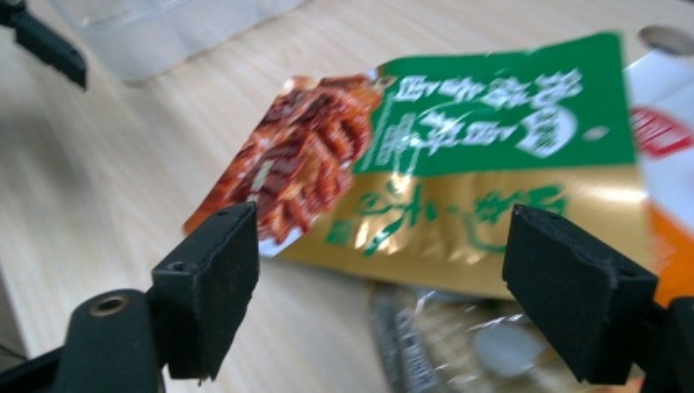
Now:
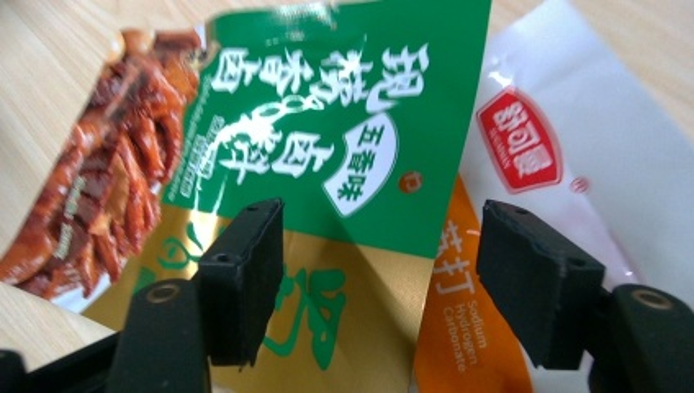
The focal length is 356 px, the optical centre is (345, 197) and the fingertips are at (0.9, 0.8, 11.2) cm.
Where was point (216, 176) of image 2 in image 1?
[408, 150]
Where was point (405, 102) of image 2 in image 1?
[567, 99]
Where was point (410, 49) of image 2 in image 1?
[563, 72]
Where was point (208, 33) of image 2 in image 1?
[381, 72]
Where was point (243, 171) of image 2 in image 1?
[434, 145]
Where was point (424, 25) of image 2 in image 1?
[572, 58]
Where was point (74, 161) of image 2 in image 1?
[252, 156]
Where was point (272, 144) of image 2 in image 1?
[458, 129]
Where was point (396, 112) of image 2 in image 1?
[564, 103]
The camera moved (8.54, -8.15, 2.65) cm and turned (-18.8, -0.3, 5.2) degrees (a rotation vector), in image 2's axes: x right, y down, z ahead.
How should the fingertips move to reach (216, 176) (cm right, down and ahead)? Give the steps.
In image 1: (408, 150)
Lens distortion: small
With the camera's turn undone = (408, 150) rotated by (18.8, 0.3, -5.2) degrees = (406, 14)
Shift in x = 406 - 216 = 190 px
Pixels from centre = 406 - 345 = 61 px
Depth = (focal length * move right - pixels from centre * move ahead) / shift = (356 * 8.54 - 61 * 2.65) / 190 = (3040.24 - 161.65) / 190 = 2878.59 / 190 = 15.2 cm
Right of the camera = (x - centre x) * depth / focal length = (216 - 345) * 15.2 / 356 = -5.5 cm
Down from the camera = (y - centre y) * depth / focal length = (176 - 197) * 15.2 / 356 = -0.9 cm
From the fingertips = (right, down, depth) - fingertips = (-5.5, -0.9, 15.2) - (0.9, 0.8, 11.2) = (-6.4, -1.7, 4.0) cm
Between the fingers? no
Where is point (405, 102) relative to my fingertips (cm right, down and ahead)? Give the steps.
In image 1: (567, 99)
Lens distortion: small
With the camera's turn undone = (567, 99) rotated by (18.8, 0.3, -5.2) degrees = (592, -71)
Shift in x = 592 - 405 = 187 px
Pixels from centre = 592 - 345 = 247 px
Depth = (focal length * move right - pixels from centre * move ahead) / shift = (356 * 8.54 - 247 * 2.65) / 187 = (3040.24 - 654.55) / 187 = 2385.69 / 187 = 12.8 cm
Right of the camera = (x - centre x) * depth / focal length = (405 - 345) * 12.8 / 356 = 2.2 cm
Down from the camera = (y - centre y) * depth / focal length = (102 - 197) * 12.8 / 356 = -3.4 cm
From the fingertips = (right, down, depth) - fingertips = (2.2, -3.4, 12.8) - (0.9, 0.8, 11.2) = (1.3, -4.2, 1.6) cm
Between the fingers? no
